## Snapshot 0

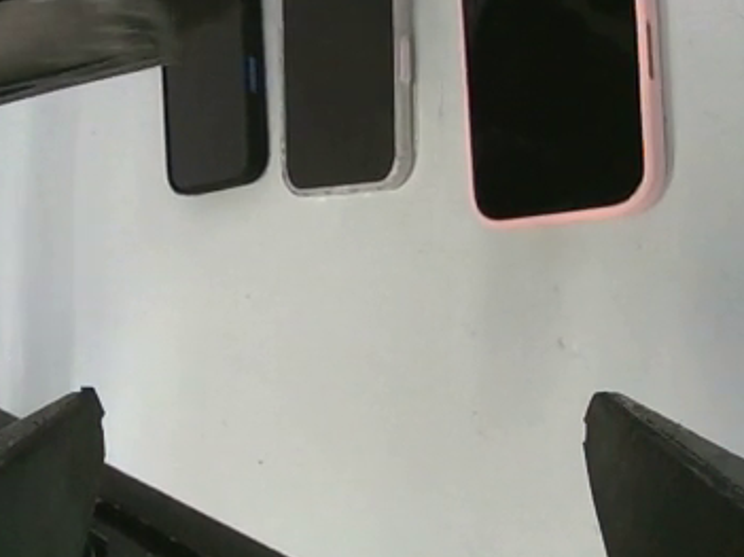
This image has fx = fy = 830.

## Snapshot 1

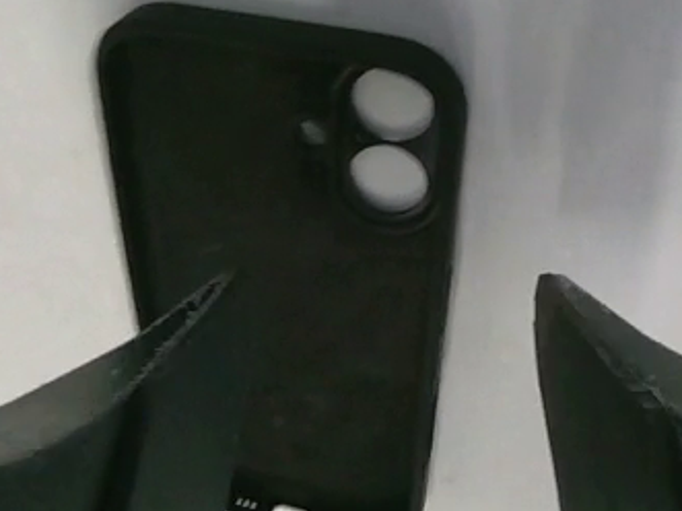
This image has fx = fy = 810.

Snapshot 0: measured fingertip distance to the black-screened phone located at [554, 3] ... 20.6 centimetres.
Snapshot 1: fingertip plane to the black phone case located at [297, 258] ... 2.5 centimetres.
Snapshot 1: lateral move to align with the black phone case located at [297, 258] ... Left: 2.2 centimetres.
